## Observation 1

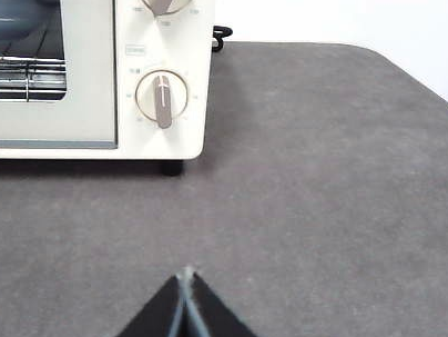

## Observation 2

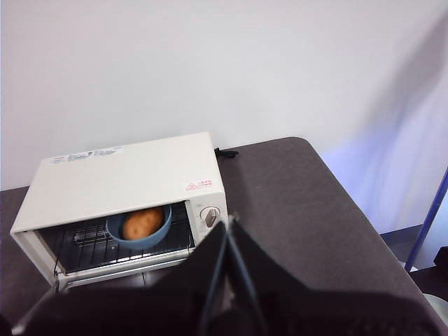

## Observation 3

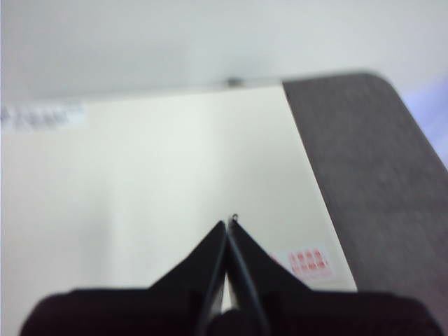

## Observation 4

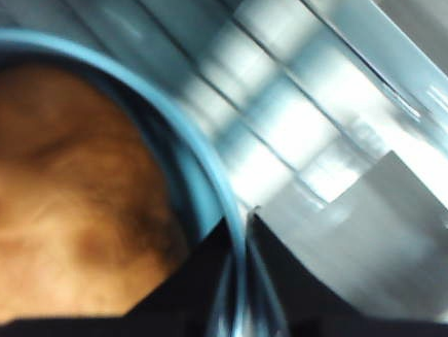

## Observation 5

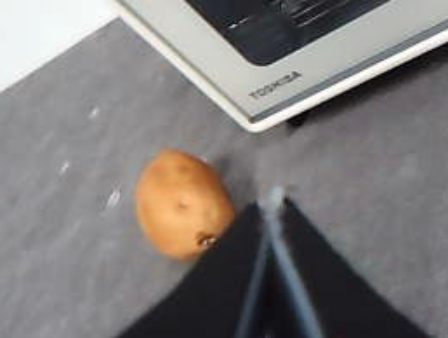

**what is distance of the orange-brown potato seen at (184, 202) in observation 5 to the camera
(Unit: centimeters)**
51.9 cm

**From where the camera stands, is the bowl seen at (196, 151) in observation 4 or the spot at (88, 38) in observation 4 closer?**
The bowl seen at (196, 151) in observation 4

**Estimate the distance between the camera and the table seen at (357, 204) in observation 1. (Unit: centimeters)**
40.8 cm

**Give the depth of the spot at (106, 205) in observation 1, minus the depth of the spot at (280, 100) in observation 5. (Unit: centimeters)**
-15.8 cm

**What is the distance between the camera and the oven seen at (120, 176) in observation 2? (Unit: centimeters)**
60.3 cm

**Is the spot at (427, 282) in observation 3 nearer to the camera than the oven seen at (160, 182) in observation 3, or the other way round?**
The oven seen at (160, 182) in observation 3

